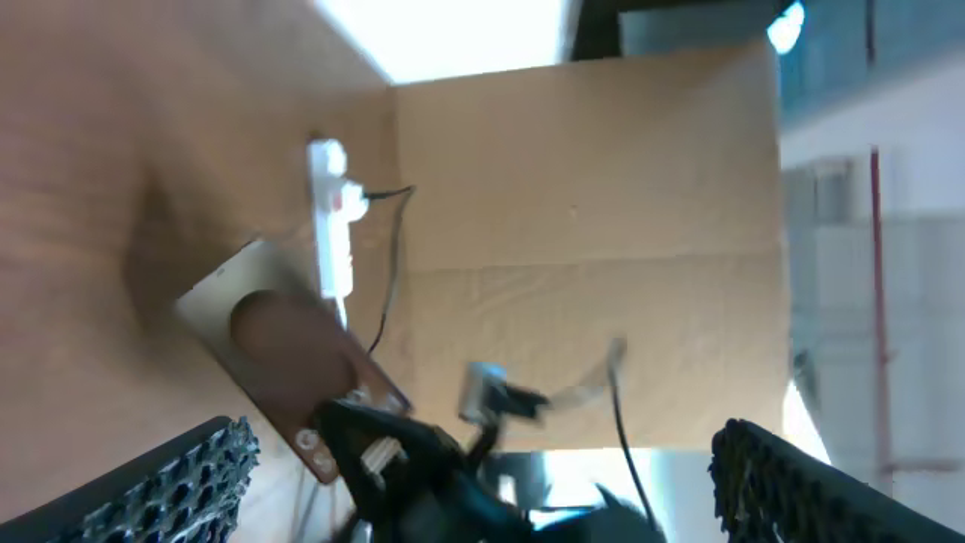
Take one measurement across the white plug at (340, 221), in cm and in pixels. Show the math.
True size ≈ 20.7 cm
Edges: (333, 140), (348, 293)
Apparent size = √((348 − 333)² + (293 − 140)²) = 154 px
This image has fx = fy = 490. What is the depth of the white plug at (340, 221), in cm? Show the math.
Distance from the camera = focal length × true size / apparent size = 490 × 20.7 / 154 = 65.9 cm
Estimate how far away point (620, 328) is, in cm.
102.3
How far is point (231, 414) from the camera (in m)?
0.452
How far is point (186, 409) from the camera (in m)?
0.395
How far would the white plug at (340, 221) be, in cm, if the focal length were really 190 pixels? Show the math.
Distance from the camera = focal length × true size / apparent size = 190 × 20.7 / 154 = 25.5 cm
